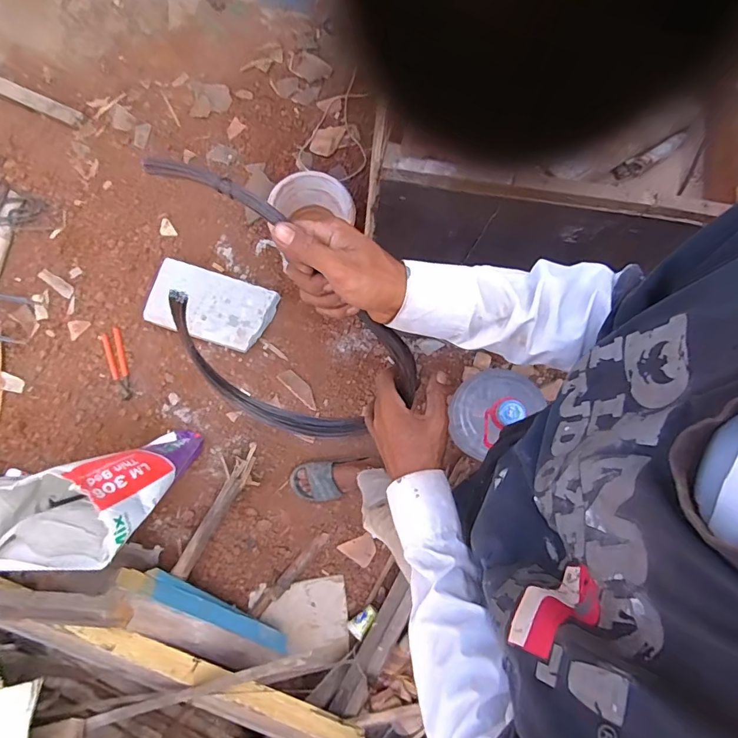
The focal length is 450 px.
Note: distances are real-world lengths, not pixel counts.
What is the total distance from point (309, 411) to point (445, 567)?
41.47 inches

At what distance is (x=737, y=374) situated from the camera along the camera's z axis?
0.231m

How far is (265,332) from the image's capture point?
142.7cm

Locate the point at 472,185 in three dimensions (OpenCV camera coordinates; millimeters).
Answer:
(143, -254, 622)

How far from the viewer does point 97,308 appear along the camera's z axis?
57.12 inches

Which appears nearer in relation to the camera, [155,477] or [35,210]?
[155,477]

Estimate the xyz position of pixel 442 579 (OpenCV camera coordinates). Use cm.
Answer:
(6.7, 19.1, 41.0)

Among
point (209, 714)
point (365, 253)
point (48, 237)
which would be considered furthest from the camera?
point (48, 237)

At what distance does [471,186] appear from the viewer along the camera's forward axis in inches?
24.61

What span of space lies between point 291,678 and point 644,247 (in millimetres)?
1357

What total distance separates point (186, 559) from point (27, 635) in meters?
0.378

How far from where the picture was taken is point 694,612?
189 millimetres

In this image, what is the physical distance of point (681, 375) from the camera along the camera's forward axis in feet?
0.915

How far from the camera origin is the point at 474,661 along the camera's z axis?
36.6 cm

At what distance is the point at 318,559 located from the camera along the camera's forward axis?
139.9cm

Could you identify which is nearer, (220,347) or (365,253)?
(365,253)

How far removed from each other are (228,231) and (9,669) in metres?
1.272

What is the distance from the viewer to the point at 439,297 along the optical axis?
0.394m

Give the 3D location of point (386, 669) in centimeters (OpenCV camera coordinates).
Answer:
(5.3, 91.3, 136.7)

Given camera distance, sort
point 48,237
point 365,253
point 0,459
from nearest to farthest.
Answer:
point 365,253, point 0,459, point 48,237

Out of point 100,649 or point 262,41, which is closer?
point 100,649

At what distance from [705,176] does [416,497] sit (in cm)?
75.9

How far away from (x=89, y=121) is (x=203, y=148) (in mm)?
421
